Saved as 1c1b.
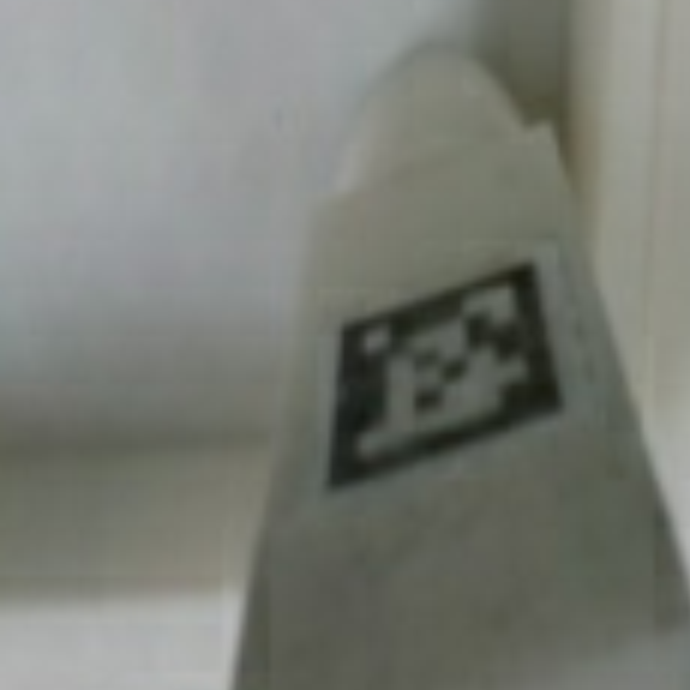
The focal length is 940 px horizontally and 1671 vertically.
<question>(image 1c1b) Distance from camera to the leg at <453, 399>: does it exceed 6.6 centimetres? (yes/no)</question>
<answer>Yes.</answer>
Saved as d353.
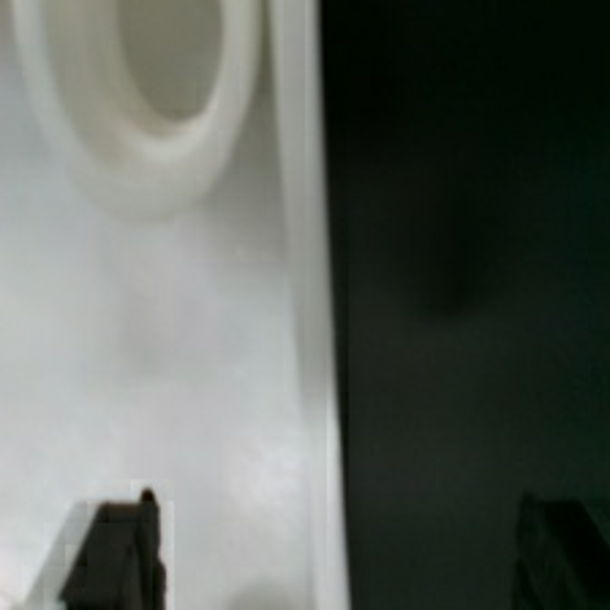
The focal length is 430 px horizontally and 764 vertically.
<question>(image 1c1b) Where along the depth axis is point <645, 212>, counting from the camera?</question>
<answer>Roughly 11.8 centimetres.</answer>
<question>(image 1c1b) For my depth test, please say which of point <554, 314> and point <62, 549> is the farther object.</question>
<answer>Point <62, 549>.</answer>
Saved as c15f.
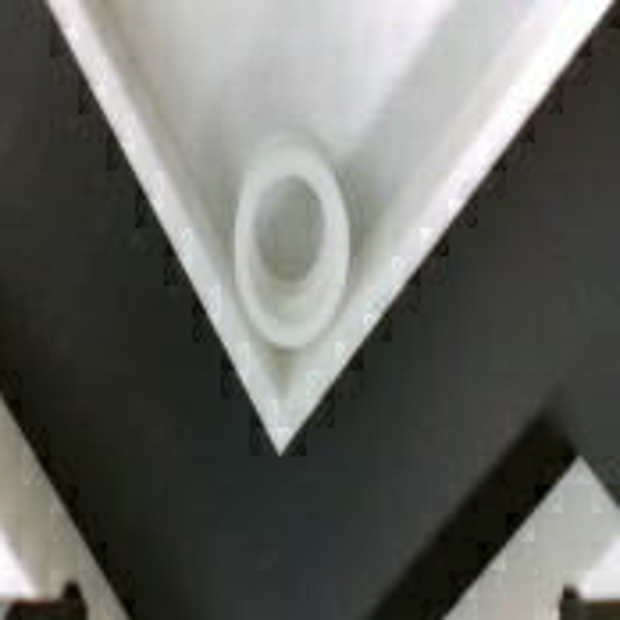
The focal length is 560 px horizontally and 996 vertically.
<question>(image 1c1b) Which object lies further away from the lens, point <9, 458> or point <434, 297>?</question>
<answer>Point <9, 458>.</answer>
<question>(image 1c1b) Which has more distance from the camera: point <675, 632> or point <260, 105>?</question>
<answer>Point <260, 105>.</answer>
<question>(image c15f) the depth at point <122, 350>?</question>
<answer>Roughly 18.9 centimetres.</answer>
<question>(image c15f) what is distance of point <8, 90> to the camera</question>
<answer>Roughly 17.4 centimetres.</answer>
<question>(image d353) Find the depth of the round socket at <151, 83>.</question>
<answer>Roughly 9.6 centimetres.</answer>
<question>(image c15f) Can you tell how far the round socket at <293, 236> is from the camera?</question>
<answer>Roughly 18.7 centimetres.</answer>
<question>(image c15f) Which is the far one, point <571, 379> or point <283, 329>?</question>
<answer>Point <571, 379>.</answer>
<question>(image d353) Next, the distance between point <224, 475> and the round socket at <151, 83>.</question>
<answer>Roughly 5.9 centimetres.</answer>
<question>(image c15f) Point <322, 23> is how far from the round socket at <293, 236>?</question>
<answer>Roughly 3.9 centimetres.</answer>
